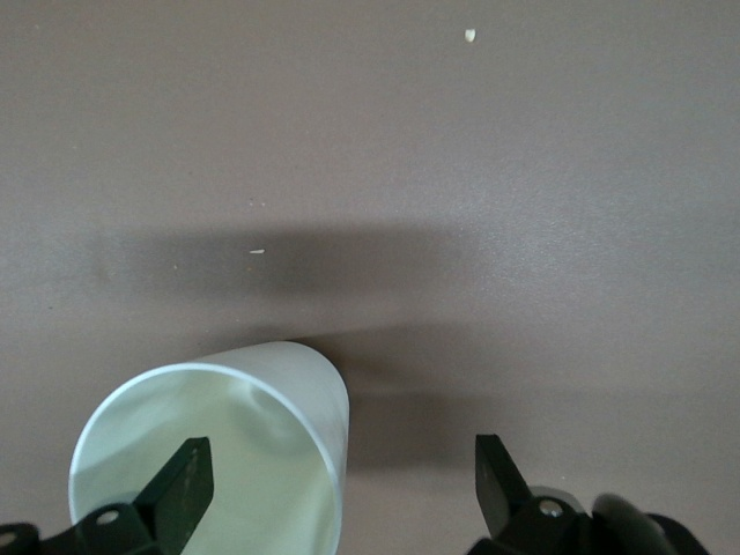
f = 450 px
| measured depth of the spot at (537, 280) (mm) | 186 |
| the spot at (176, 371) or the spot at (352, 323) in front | spot at (176, 371) |
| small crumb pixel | (471, 35) |
